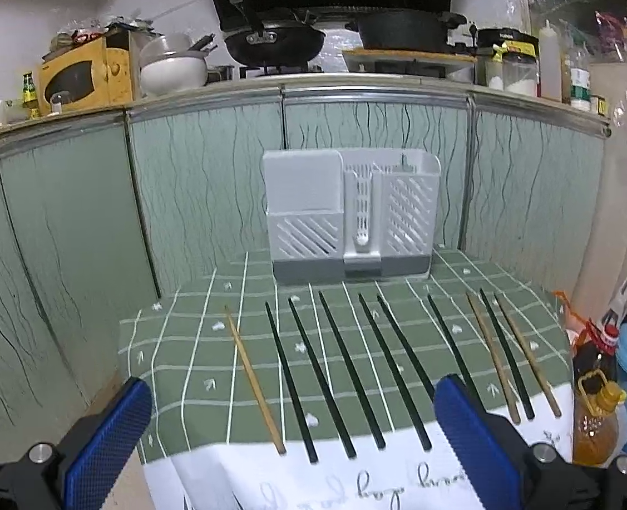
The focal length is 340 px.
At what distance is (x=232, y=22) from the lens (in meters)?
1.123

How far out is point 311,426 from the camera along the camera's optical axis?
0.899 ft

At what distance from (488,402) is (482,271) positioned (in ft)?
0.956

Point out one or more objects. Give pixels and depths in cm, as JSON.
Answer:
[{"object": "white holder", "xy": [350, 215], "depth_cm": 46.4}, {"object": "chopsticks", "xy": [351, 373], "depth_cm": 33.1}, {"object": "tablecloth", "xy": [192, 363], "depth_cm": 34.1}]

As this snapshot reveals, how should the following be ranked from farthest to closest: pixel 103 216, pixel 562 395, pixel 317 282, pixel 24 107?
1. pixel 24 107
2. pixel 103 216
3. pixel 317 282
4. pixel 562 395

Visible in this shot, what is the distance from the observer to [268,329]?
0.399 metres

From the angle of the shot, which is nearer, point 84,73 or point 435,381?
point 435,381

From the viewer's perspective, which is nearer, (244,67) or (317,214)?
(317,214)

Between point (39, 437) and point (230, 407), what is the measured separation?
59.5 cm

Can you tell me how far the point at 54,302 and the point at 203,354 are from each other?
0.505 meters

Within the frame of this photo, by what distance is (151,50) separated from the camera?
0.740 m

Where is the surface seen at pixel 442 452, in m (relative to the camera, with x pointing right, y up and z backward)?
(0.112, -0.163, -0.240)

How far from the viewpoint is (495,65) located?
0.755 metres

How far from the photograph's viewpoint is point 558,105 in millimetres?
649

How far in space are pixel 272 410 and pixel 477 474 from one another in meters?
0.248

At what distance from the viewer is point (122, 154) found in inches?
32.52

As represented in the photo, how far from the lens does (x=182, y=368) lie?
33.3 cm

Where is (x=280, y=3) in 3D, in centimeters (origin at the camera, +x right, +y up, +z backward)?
(-10.6, 98.0, -105.7)
